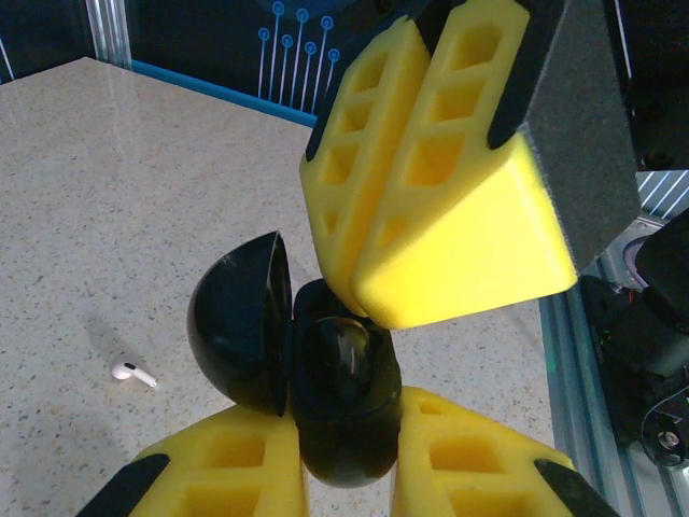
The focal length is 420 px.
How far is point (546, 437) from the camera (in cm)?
31.2
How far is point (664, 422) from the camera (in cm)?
33.2
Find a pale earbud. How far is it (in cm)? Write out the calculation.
Location: (123, 371)
Endpoints: (113, 368), (153, 377)
Size in the image = √((153 - 113)² + (377 - 368)²) = 41 px
Real size ≈ 2.6 cm
Depth = focal length · real size / size in the image = 420 · 2.6 / 41 = 26.6 cm
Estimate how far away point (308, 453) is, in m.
0.070
